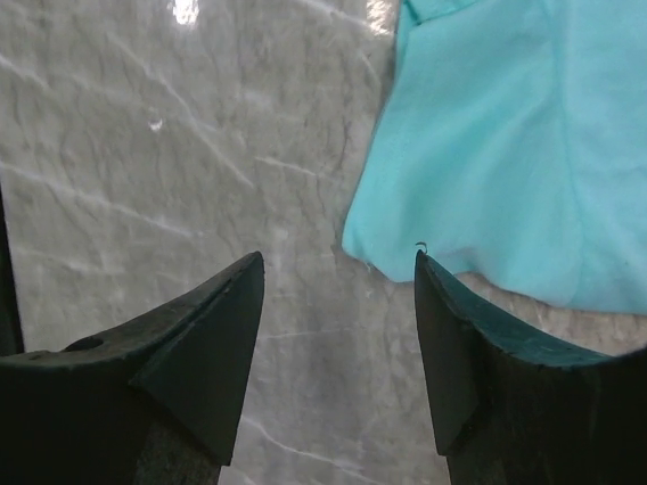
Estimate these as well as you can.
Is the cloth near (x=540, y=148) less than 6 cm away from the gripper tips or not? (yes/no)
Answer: no
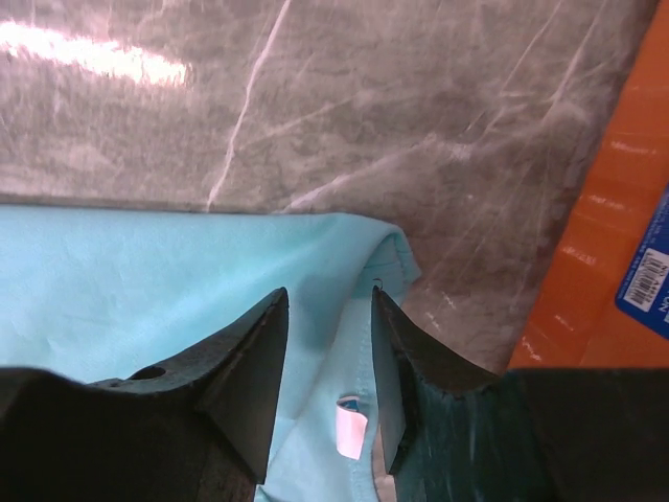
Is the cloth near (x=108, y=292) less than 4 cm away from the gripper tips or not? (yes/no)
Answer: no
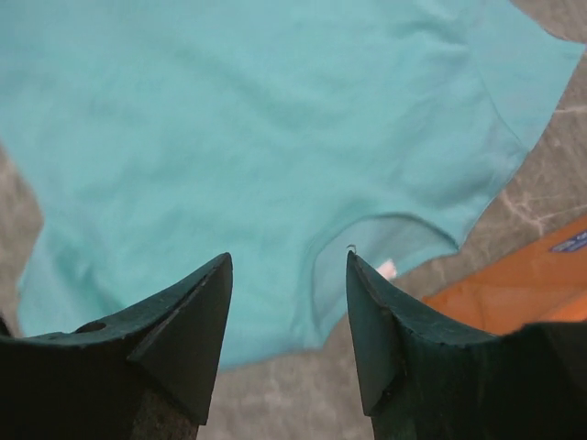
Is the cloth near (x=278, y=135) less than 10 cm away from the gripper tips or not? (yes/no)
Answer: no
